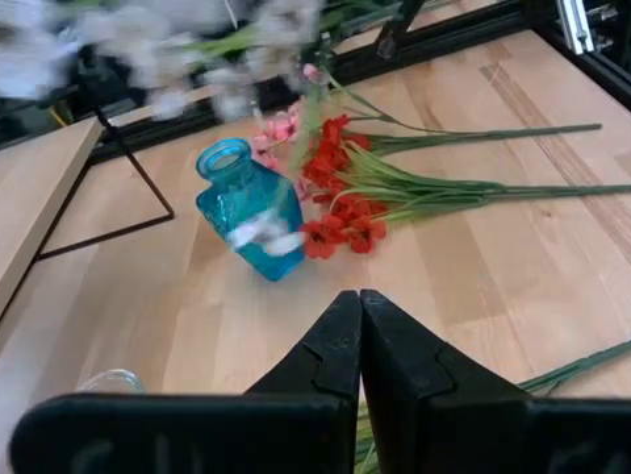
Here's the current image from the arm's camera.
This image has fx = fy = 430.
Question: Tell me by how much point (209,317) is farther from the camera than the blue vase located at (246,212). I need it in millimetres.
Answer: 54

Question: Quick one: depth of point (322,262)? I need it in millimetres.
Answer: 405

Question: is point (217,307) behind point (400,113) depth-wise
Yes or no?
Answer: No.

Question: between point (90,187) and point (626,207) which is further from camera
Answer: point (90,187)

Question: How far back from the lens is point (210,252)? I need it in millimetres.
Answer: 467

